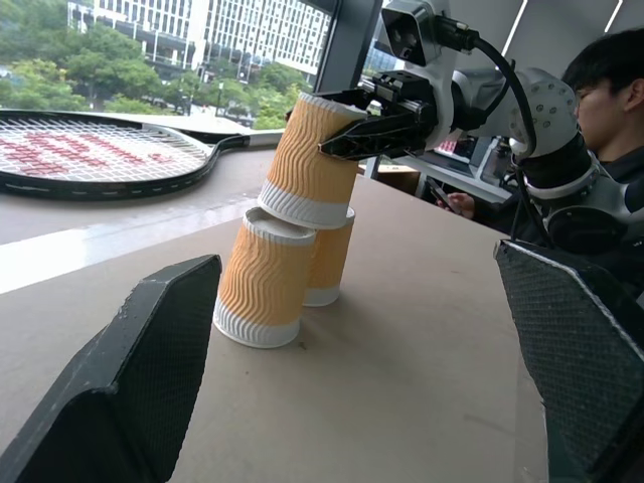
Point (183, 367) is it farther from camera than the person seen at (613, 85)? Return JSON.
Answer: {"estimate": false}
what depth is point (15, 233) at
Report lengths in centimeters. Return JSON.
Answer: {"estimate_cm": 31.4}
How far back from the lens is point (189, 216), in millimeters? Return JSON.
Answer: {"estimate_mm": 440}
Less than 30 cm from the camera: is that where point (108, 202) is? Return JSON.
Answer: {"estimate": false}
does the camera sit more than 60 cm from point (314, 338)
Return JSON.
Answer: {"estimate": false}
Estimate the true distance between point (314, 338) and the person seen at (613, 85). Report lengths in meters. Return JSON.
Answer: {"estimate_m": 0.979}
